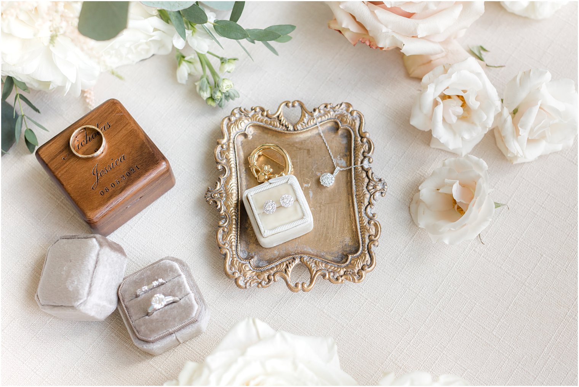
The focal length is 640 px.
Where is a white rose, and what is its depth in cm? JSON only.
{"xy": [456, 105], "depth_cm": 38.1}
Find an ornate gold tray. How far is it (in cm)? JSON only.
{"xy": [327, 205], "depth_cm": 38.0}
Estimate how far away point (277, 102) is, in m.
0.41
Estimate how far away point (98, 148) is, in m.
0.36
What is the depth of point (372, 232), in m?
0.37
